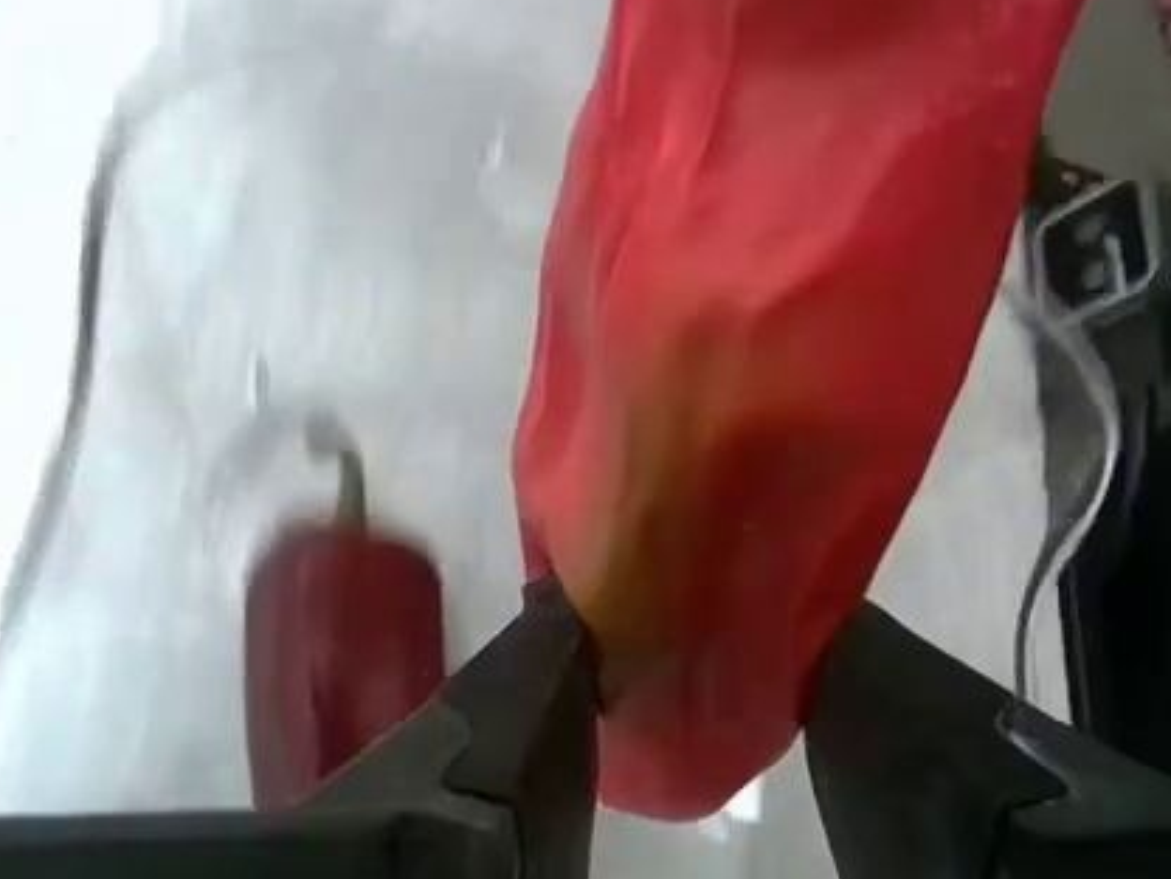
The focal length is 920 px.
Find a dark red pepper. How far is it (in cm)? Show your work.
Location: (342, 590)
Edges: (246, 621), (440, 621)
Size in pixels = 440 - 246 = 194 px
Actual size: about 4.0 cm
Distance from the camera = focal length * actual size / size in pixels = 920 * 4.0 / 194 = 19.0 cm
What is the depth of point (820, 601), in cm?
8.4
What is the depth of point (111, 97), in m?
0.23
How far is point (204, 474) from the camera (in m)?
0.21
